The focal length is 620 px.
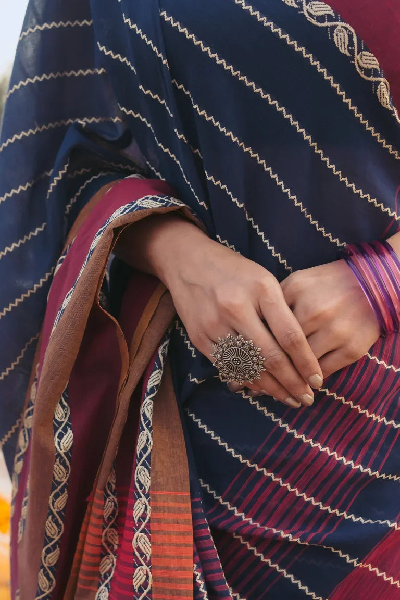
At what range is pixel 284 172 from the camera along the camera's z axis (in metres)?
0.73

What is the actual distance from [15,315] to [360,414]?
0.53m

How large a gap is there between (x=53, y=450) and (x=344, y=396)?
0.37 meters

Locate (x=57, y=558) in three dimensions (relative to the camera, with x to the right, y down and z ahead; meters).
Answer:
(-0.19, 0.34, 0.82)

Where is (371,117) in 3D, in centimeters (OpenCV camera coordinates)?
(19, -21, 71)

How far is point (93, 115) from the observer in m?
0.89

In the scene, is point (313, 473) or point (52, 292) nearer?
point (313, 473)

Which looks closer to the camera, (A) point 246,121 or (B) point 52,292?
(A) point 246,121

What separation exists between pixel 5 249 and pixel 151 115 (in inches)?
12.3

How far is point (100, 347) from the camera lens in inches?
32.0

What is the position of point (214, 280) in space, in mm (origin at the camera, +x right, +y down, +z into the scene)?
(16, -22, 704)

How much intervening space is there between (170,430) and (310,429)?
17 centimetres

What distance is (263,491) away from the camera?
2.48ft

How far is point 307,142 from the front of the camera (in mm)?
716

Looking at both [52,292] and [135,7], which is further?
[52,292]

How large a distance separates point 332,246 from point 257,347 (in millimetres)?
166

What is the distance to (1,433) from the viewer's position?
1.01 meters

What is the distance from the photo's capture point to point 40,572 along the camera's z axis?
2.72 feet

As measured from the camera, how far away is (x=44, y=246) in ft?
3.09

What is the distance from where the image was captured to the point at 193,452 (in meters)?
0.78

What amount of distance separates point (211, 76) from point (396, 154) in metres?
0.23
